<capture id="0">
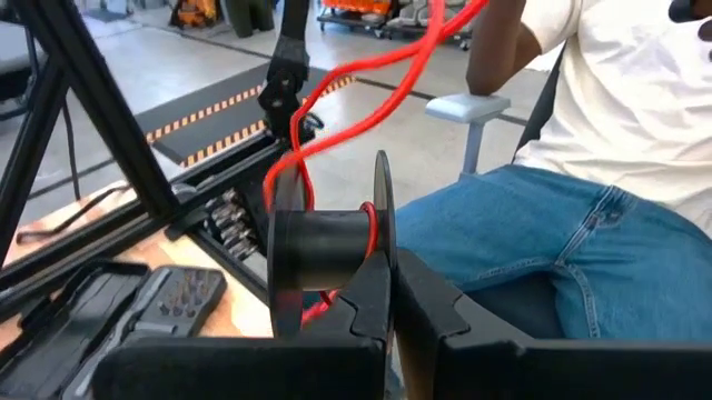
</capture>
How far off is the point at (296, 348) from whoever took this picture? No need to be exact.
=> 3 centimeters
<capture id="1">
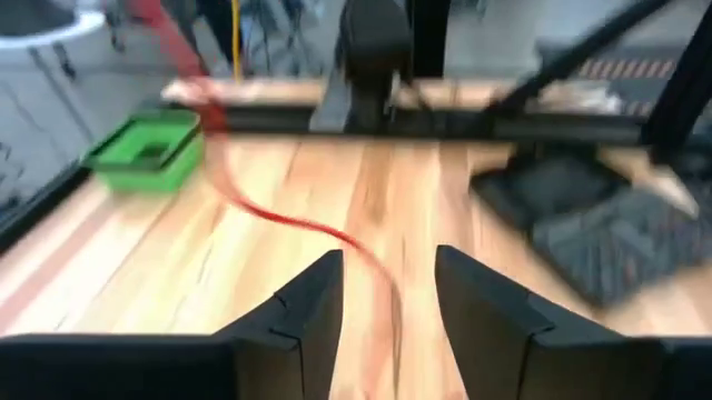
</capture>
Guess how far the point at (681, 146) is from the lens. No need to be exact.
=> 43 centimeters
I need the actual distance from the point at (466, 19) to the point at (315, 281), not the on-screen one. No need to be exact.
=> 346 centimeters
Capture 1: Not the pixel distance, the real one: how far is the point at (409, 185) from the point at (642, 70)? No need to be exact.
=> 252 centimeters
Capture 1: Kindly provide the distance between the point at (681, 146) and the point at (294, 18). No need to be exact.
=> 199 centimeters
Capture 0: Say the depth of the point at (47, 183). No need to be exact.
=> 198 centimeters
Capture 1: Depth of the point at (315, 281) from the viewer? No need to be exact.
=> 8 centimeters
